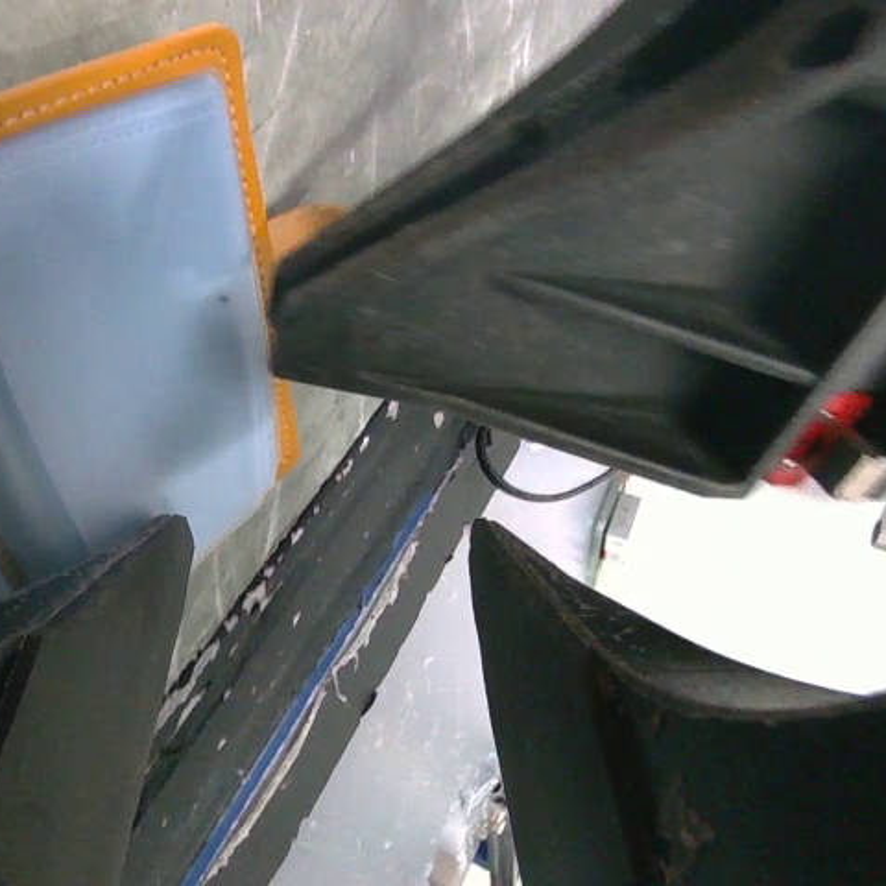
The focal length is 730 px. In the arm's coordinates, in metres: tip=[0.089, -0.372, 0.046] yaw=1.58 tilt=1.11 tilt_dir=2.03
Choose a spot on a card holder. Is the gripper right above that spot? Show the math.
Card holder: at (67, 272)
Going straight down, the gripper lands at: (231, 498)
Offset right in the image: about -0.033 m
Offset up in the image: about 0.058 m
Image right, in the arm's axes = (cos(yaw), sin(yaw)) = (cos(1.58), sin(1.58)) = (-0.009, 1.000)
Image up, in the arm's axes = (-sin(yaw), cos(yaw)) = (-1.000, -0.009)
Move = offset right * image right + offset up * image up = -0.033 * (-0.009, 1.000) + 0.058 * (-1.000, -0.009) = (-0.058, -0.034) m
New position = tip + move = (0.089, -0.372) + (-0.058, -0.034) = (0.031, -0.406) m
Distance to move = sqrt((-0.058)^2 + (-0.034)^2) = 0.067 m
Lined up (within 0.02 m)? 0.067 >= 0.02, so no
